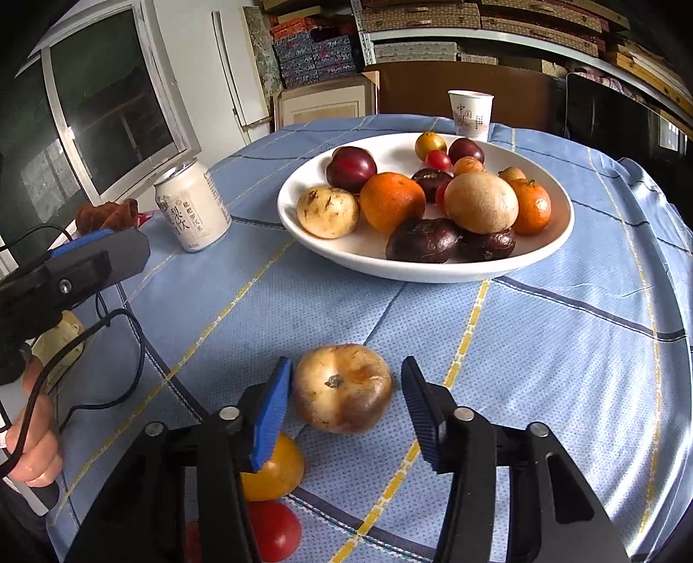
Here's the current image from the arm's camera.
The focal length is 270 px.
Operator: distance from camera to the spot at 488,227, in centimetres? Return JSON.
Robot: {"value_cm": 13.0}
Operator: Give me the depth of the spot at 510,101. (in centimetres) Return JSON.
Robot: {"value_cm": 72.7}
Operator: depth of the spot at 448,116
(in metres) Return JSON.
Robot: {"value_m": 0.935}
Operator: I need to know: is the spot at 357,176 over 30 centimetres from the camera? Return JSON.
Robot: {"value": false}
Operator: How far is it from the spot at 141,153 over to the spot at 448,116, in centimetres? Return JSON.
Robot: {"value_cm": 147.9}
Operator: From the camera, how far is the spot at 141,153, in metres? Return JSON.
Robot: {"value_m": 0.884}
